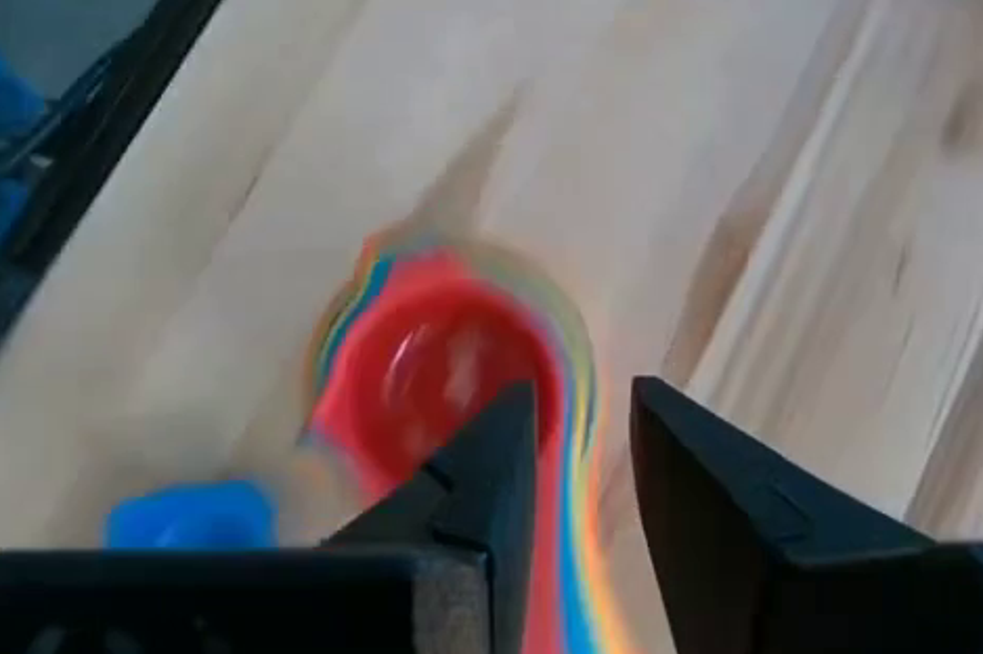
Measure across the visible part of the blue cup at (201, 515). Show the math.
Actual size ≈ 5.4 cm
Opposite edges: (110, 515), (275, 515)
Size in pixels = 275 - 110 = 165 px
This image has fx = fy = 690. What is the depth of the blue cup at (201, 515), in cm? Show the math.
Distance = focal length * actual size / size in pixels = 690 * 5.4 / 165 = 22.6 cm
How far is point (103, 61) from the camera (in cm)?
26.3
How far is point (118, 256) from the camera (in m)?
0.25
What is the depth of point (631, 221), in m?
0.26
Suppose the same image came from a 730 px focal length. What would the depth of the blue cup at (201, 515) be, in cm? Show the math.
Distance = focal length * actual size / size in pixels = 730 * 5.4 / 165 = 23.9 cm
